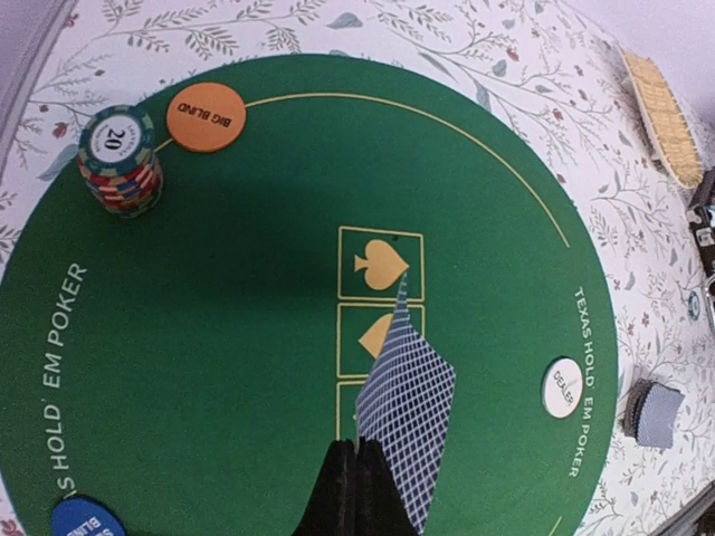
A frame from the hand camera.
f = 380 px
Question: does the point at (x=406, y=31) sit further than 20 inches away from the lens
True or false?
Answer: false

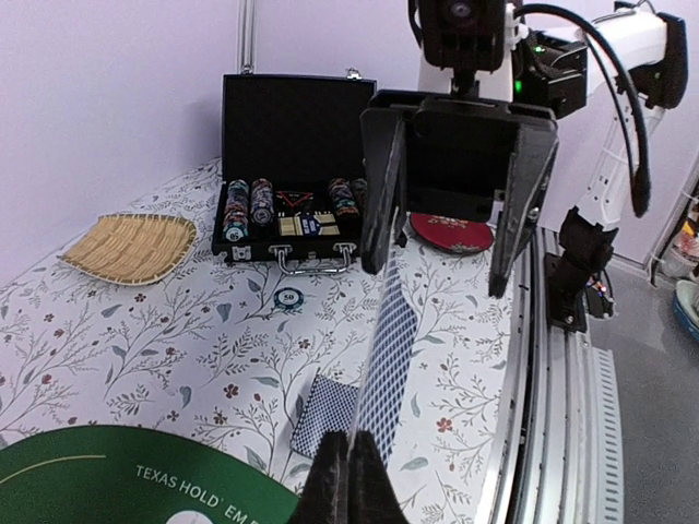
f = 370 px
Question: does the point at (x=194, y=431) sit further than 23 inches away from the lens
True or false?
Answer: false

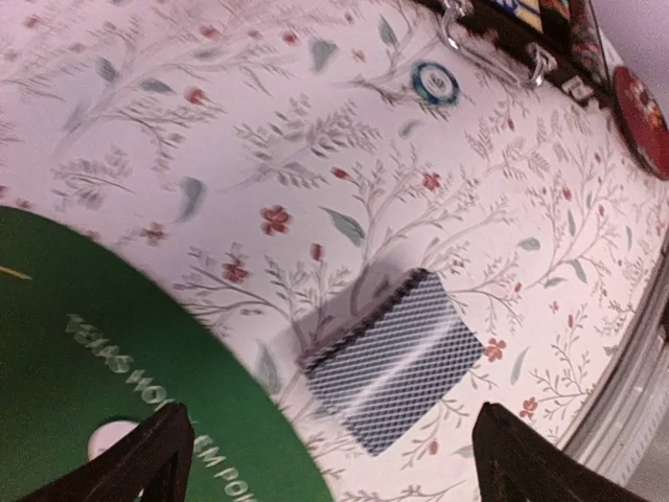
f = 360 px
Question: does the point at (x=178, y=470) sit further than 6.6 inches away from the lens
True or false?
Answer: false

